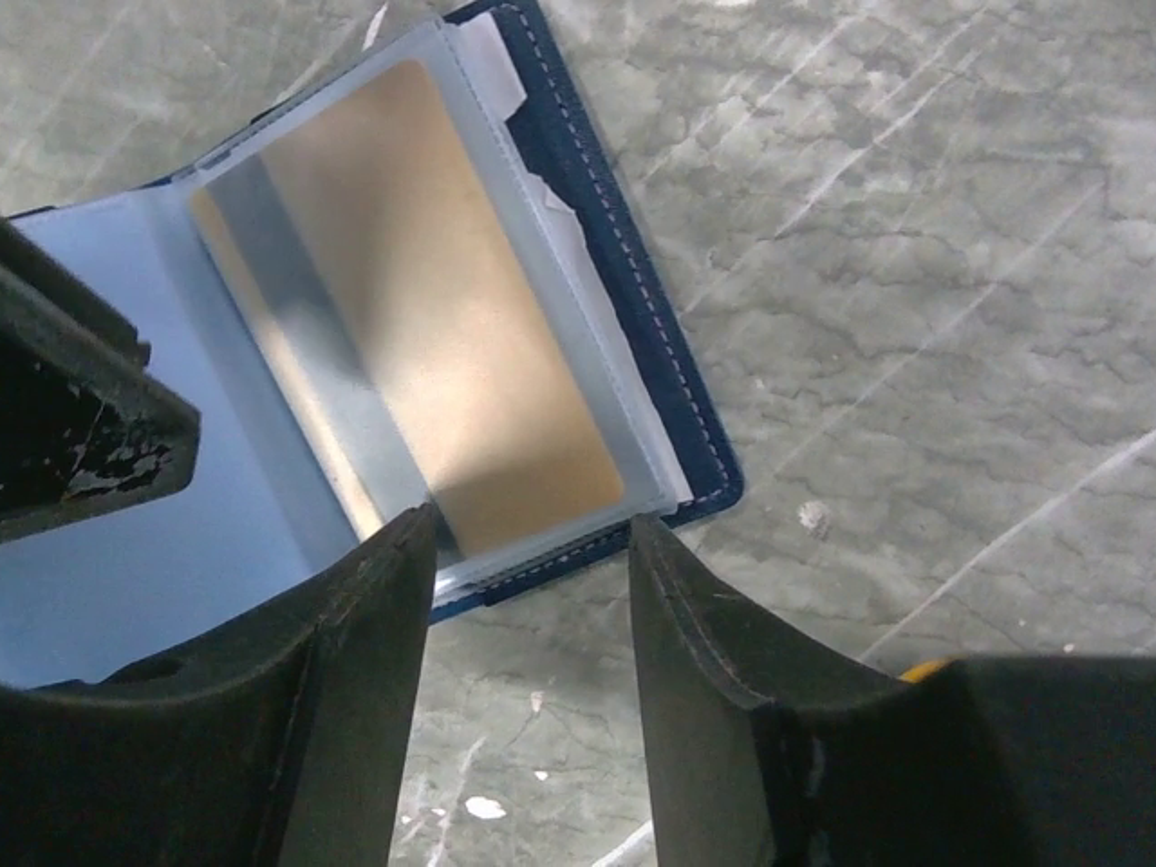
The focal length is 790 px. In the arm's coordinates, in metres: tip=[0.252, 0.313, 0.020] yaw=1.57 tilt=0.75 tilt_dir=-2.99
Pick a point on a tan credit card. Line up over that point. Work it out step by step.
Tan credit card: pixel (371, 179)
Spot straight below the gripper: (531, 522)
Gap right in the picture ≈ -0.030 m
Gap up in the picture ≈ 0.065 m
Picture right, in the arm's axes = (cos(yaw), sin(yaw)) = (cos(1.57), sin(1.57)) = (0.001, 1.000)
Picture up, in the arm's axes = (-sin(yaw), cos(yaw)) = (-1.000, 0.001)
Move = gap right · picture right + gap up · picture up = -0.030 · (0.001, 1.000) + 0.065 · (-1.000, 0.001) = (-0.065, -0.030) m
New position = tip + move = (0.252, 0.313) + (-0.065, -0.030) = (0.187, 0.283) m
Length of the move = √((-0.065)² + (-0.030)²) = 0.072 m
Lined up already (within 0.02 m)? 0.072 ≥ 0.02, so no
